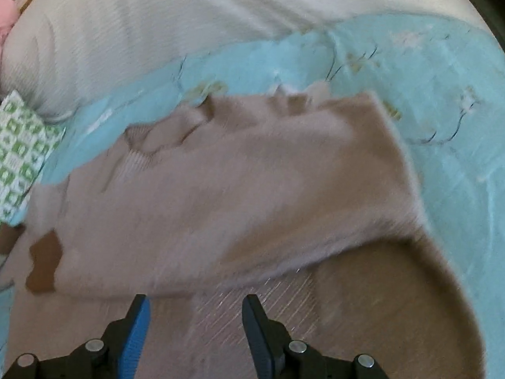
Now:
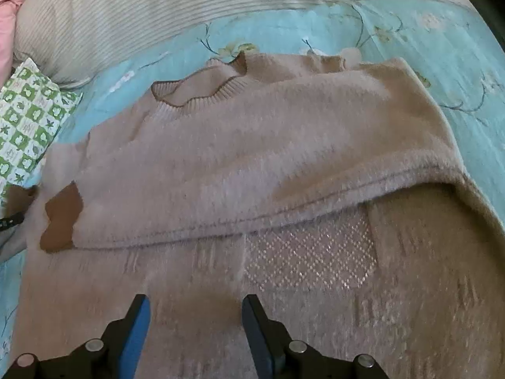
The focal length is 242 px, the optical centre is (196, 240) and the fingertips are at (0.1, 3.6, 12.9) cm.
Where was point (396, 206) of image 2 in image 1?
[342, 264]
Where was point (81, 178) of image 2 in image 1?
[60, 225]
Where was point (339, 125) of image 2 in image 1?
[295, 178]
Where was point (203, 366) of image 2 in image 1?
out of view
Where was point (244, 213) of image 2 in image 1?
[196, 275]
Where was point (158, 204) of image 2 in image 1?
[124, 260]
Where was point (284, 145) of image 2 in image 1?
[238, 202]
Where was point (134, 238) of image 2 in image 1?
[104, 290]
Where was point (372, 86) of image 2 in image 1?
[334, 129]
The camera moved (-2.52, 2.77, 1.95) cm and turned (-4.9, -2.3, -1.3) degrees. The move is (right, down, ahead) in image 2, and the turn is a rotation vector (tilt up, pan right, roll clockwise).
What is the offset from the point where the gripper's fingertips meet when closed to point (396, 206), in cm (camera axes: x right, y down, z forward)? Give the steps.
In image 1: (342, 264)
Lens distortion: too large to triangulate
Depth: about 11.2 cm
Right of the camera: about 12.6 cm
Down from the camera: about -2.1 cm
Offset = (right, down, depth) - fingertips = (12.6, -2.1, 11.2) - (0.1, 3.6, 12.9) = (12.5, -5.7, -1.7) cm
Between the fingers? no
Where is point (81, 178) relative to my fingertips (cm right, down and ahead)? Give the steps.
In image 1: (60, 225)
Lens distortion: too large to triangulate
Depth: about 27.4 cm
Right of the camera: about -14.5 cm
Down from the camera: about -7.8 cm
Offset = (right, down, depth) - fingertips = (-14.5, -7.8, 27.4) - (0.1, 3.6, 12.9) = (-14.6, -11.4, 14.5) cm
Between the fingers? no
